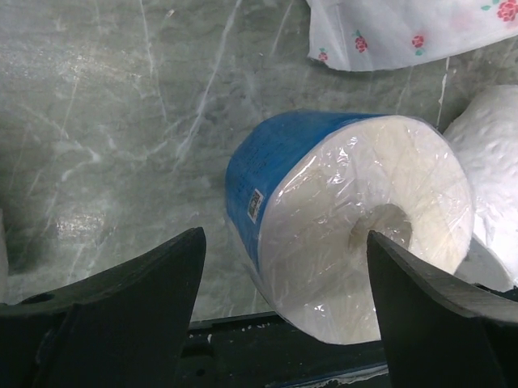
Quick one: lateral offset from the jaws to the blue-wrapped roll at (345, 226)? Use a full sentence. The arm's lateral step to align the jaws with the blue-wrapped roll at (345, 226) is 1.0 inches to the right.
